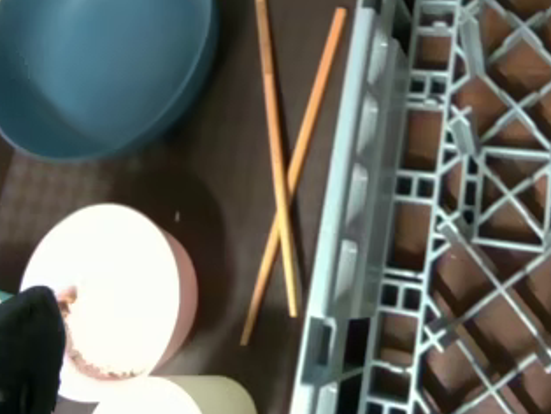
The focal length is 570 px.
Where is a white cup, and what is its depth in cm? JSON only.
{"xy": [181, 409], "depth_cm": 28.6}
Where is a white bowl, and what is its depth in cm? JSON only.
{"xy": [106, 253], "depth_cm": 40.3}
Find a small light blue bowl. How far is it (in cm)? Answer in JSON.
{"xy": [102, 30], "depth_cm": 47.4}
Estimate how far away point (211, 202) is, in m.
0.405
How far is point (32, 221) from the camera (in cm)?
44.6
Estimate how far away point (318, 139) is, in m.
0.393
